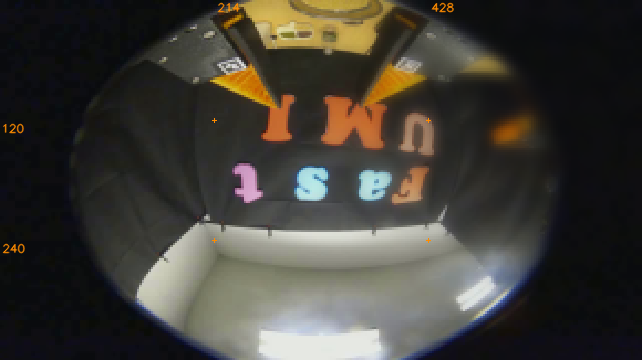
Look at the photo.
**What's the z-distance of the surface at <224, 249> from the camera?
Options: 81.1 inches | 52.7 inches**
81.1 inches

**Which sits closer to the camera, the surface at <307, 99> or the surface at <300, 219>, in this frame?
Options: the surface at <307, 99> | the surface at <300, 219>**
the surface at <307, 99>

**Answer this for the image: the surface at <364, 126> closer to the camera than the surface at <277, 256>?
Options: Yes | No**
Yes

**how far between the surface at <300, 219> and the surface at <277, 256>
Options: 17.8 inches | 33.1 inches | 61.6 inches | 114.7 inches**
61.6 inches

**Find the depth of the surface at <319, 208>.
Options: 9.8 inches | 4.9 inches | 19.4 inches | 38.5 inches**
38.5 inches

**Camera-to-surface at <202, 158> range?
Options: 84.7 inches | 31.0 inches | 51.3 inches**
31.0 inches

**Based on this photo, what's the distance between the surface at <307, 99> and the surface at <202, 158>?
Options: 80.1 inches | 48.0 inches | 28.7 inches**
28.7 inches

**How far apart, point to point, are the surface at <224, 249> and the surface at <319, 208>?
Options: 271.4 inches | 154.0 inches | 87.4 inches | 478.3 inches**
87.4 inches

